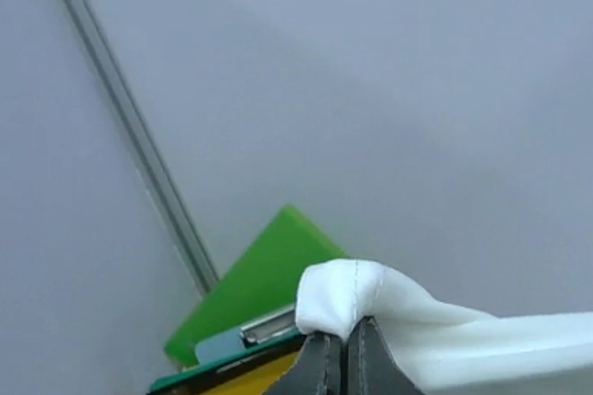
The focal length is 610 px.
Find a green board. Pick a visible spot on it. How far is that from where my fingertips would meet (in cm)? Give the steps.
Where the fingertips would meet: at (345, 326), depth ≈ 14.9 cm
Green board: at (259, 285), depth ≈ 78.9 cm
Forward = object depth − fingertip depth = 78.9 − 14.9 = 64.0 cm
Right of the fingertips ≈ -11.9 cm
Down from the fingertips ≈ 2.8 cm
Distance = √(forward² + right² + down²) = √(64.0² + (-11.9)² + 2.8²) = 65.2 cm
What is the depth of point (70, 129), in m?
0.696
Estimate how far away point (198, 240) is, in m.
0.899
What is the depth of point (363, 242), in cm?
90.6
